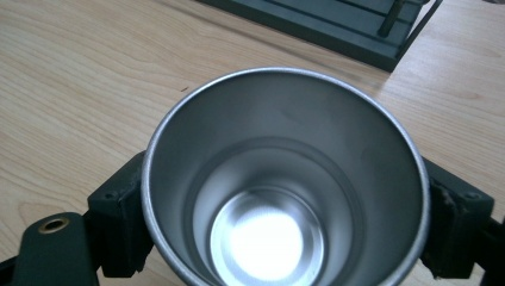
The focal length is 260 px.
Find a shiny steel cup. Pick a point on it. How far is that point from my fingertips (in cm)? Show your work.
Where the fingertips would meet: pixel (272, 157), depth ~ 11.2 cm
Shiny steel cup: pixel (286, 199), depth ~ 11.8 cm
Forward = object depth - fingertip depth = 11.8 - 11.2 = 0.6 cm
Right of the fingertips ~ 0.7 cm
Down from the fingertips ~ 1.9 cm
Total distance = sqrt(forward**2 + right**2 + down**2) = sqrt(0.6**2 + 0.7**2 + 1.9**2) = 2.1 cm
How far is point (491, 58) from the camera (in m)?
0.217
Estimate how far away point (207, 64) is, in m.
0.211
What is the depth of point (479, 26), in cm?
23.9
